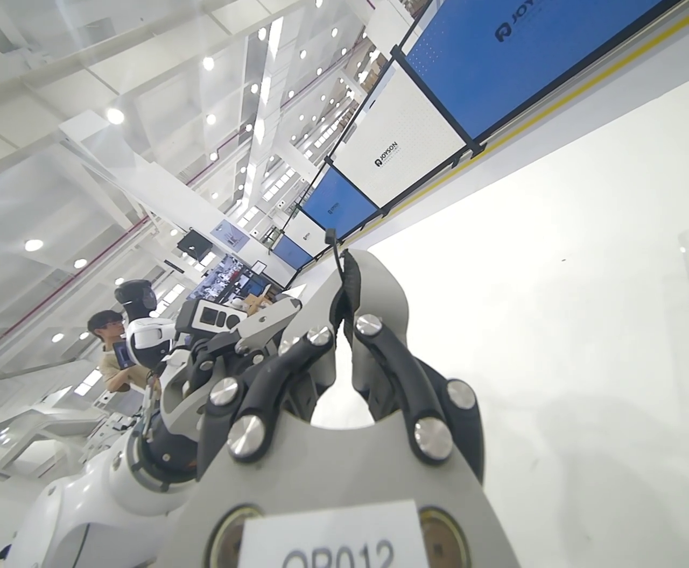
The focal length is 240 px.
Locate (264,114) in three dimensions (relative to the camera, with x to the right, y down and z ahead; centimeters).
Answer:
(-204.7, -322.1, 506.5)

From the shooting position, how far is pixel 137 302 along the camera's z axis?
4.722 ft

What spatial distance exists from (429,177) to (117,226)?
5589 mm

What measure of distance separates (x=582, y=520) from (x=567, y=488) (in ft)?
0.049

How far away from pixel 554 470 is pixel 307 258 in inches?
189.63

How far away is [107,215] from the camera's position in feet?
13.594

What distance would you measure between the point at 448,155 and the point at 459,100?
465 mm

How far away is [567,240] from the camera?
24.8cm

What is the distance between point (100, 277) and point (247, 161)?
3.756 meters

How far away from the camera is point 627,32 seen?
1.240 m

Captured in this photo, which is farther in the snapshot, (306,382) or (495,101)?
(495,101)

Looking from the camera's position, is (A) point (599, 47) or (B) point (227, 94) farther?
(B) point (227, 94)

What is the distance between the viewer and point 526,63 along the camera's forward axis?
1515 mm

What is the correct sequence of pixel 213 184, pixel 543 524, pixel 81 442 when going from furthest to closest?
1. pixel 213 184
2. pixel 81 442
3. pixel 543 524

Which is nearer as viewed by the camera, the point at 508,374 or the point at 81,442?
the point at 508,374

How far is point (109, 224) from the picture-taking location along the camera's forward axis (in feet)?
14.044

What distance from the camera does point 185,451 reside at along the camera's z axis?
0.642 feet

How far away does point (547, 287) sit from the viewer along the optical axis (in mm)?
235

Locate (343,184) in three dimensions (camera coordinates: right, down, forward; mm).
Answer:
(-224, -1045, 3055)

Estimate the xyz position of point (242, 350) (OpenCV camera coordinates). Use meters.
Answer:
(-0.091, 0.065, 0.183)

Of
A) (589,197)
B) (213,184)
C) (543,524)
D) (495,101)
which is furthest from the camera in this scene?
(213,184)

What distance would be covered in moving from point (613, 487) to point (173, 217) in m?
4.731

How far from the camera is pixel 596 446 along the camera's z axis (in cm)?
14.8
